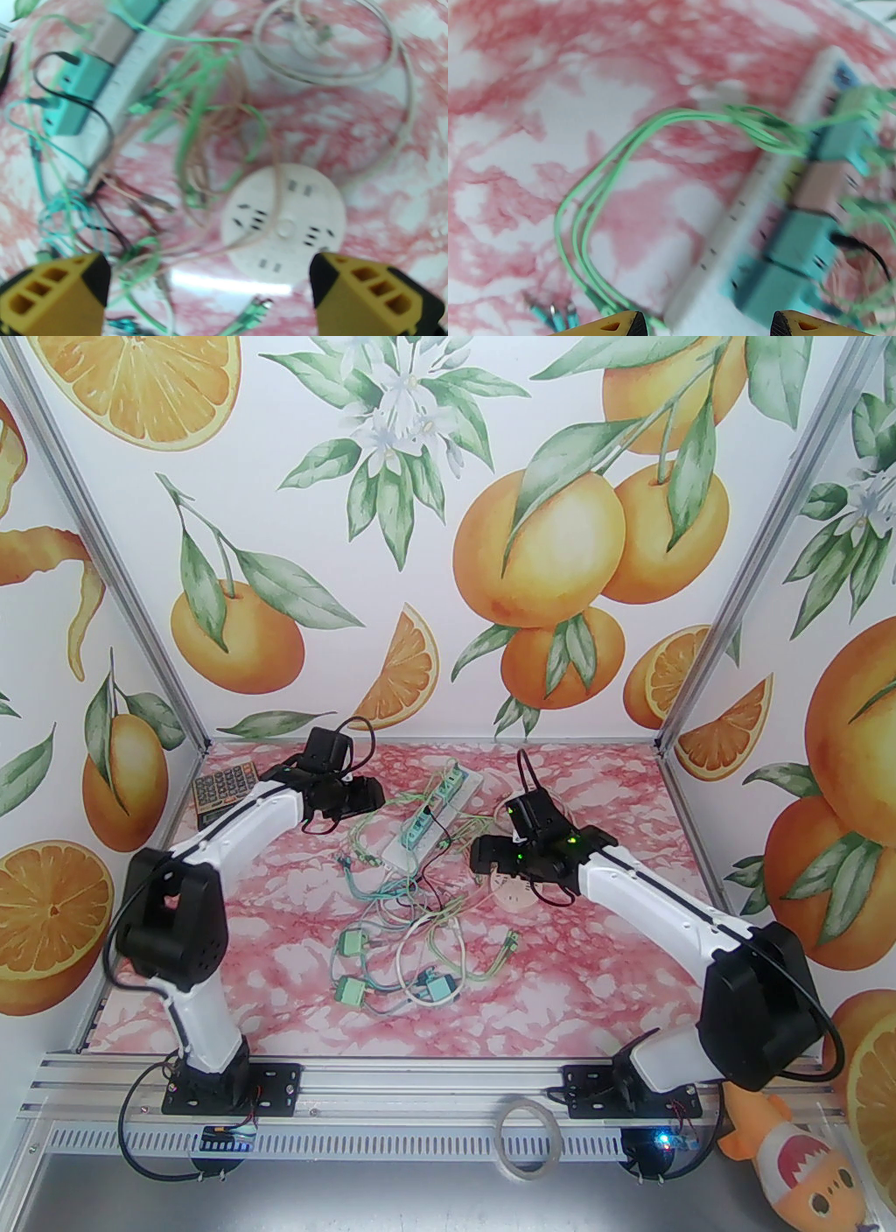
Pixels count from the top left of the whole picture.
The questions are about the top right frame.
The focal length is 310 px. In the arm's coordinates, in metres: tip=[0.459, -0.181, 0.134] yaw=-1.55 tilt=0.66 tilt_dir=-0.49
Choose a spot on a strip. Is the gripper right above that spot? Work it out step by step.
Strip: at (716, 267)
Spot straight below the gripper: (628, 254)
Error right in the image ≈ 0.055 m
Error up in the image ≈ -0.007 m
Image right, in the arm's axes = (cos(yaw), sin(yaw)) = (cos(-1.55), sin(-1.55)) = (0.021, -1.000)
Image up, in the arm's axes = (-sin(yaw), cos(yaw)) = (1.000, 0.021)
Move = error right × image right + error up × image up = 0.055 × (0.021, -1.000) + (-0.007) × (1.000, 0.021) = (-0.006, -0.055) m
Target = tip + move = (0.459, -0.181) + (-0.006, -0.055) = (0.453, -0.236) m
Length of the move = √((-0.006)² + (-0.055)²) = 0.055 m
Lined up (within 0.02 m)? 0.055 ≥ 0.02, so no
